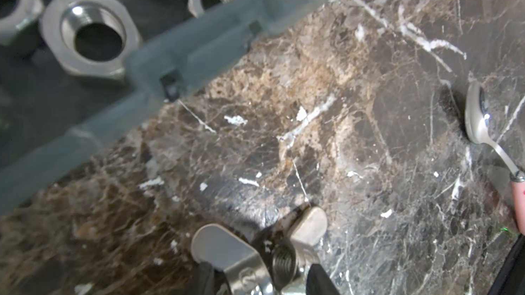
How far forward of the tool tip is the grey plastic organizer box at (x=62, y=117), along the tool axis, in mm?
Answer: 13 millimeters
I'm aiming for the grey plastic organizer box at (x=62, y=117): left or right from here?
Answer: left
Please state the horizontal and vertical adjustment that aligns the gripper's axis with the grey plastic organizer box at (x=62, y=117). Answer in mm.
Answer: left: 63 millimeters, up: 60 millimeters
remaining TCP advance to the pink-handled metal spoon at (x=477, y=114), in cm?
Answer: 10.2 centimeters
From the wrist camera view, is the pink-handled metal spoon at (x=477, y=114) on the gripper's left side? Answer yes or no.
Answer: no
